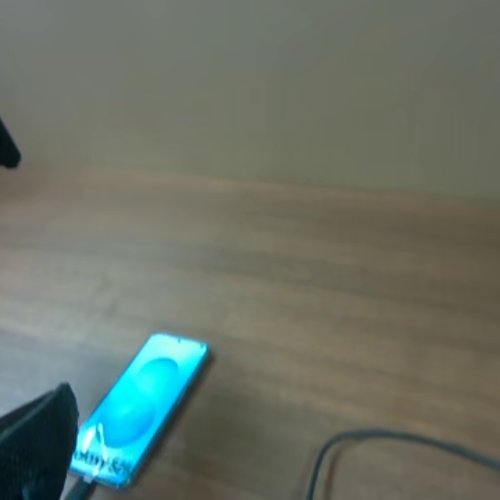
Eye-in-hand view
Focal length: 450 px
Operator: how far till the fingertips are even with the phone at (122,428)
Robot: 20.5 cm.
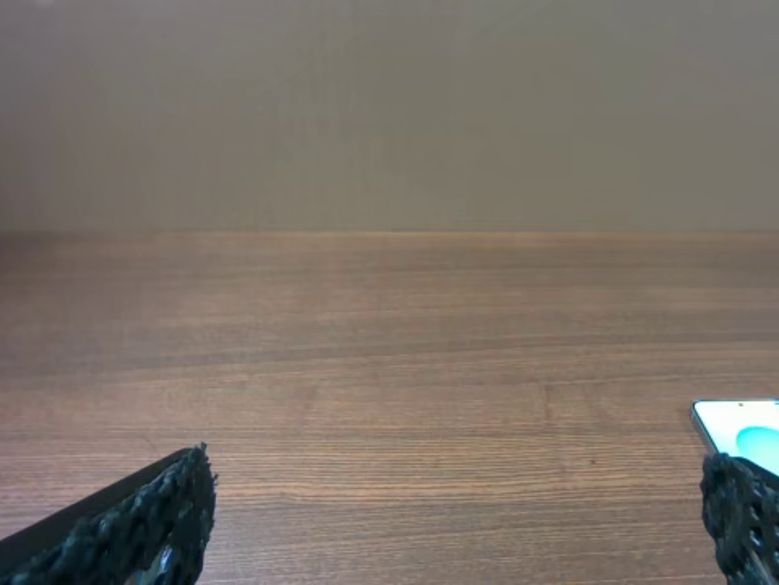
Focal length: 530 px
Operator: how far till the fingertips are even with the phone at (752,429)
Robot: 19.6 cm.
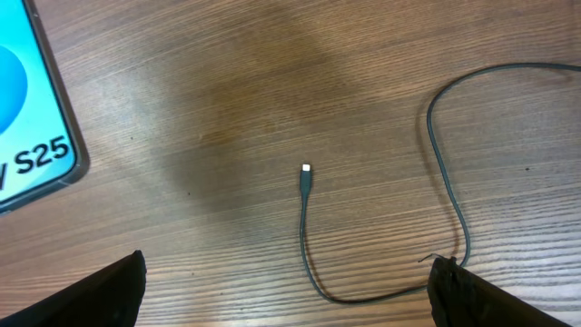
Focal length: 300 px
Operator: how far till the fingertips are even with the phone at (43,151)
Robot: 26.2 cm.
